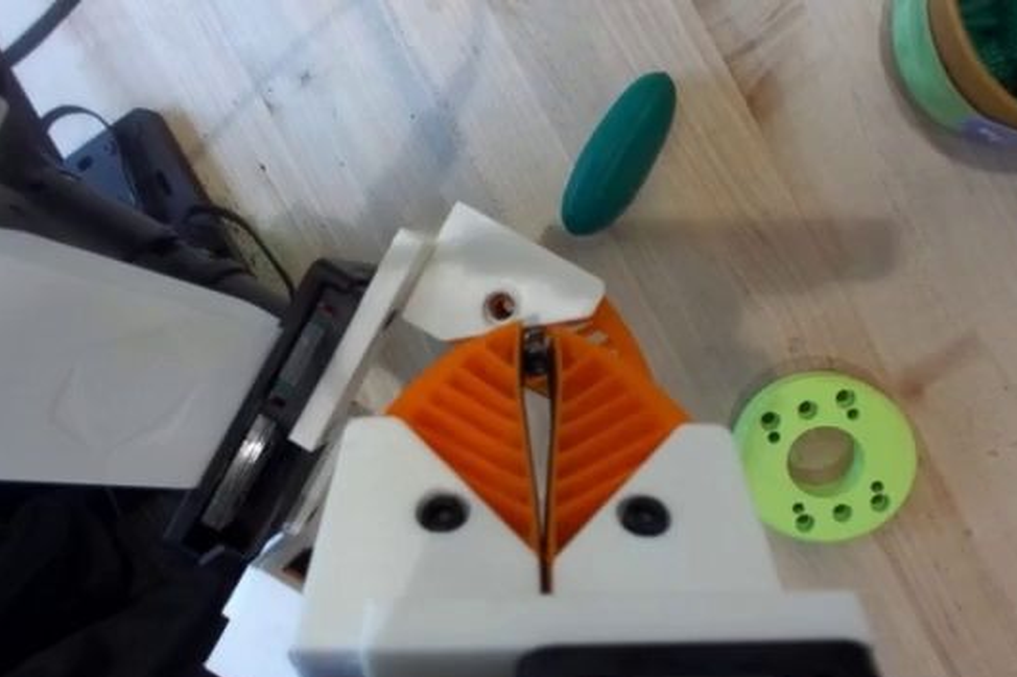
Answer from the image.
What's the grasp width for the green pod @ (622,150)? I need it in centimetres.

Best guess: 3.3 centimetres.

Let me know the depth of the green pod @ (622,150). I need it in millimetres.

Looks like 340 millimetres.

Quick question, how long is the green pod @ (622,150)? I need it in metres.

0.089 metres or so.

